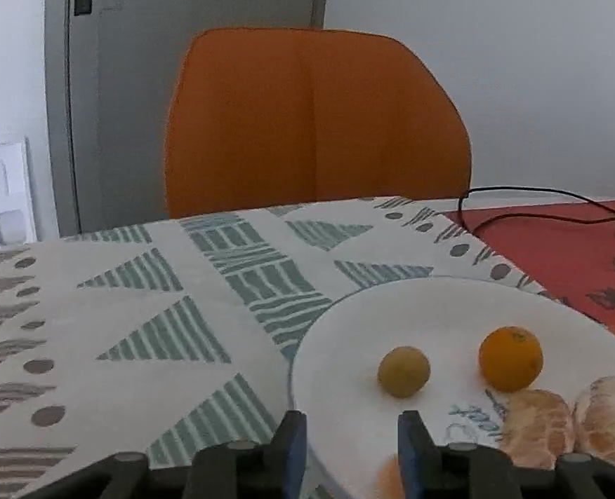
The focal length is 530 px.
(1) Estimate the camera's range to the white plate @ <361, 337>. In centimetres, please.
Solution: 27.9 cm from the camera.
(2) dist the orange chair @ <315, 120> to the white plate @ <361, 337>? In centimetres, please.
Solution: About 53.8 cm.
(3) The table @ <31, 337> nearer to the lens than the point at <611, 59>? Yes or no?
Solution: yes
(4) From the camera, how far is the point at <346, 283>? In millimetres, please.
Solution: Maybe 376 mm.
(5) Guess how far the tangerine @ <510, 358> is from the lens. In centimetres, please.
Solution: Somewhere near 26.4 cm.
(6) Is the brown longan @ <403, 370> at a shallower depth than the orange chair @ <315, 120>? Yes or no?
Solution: yes
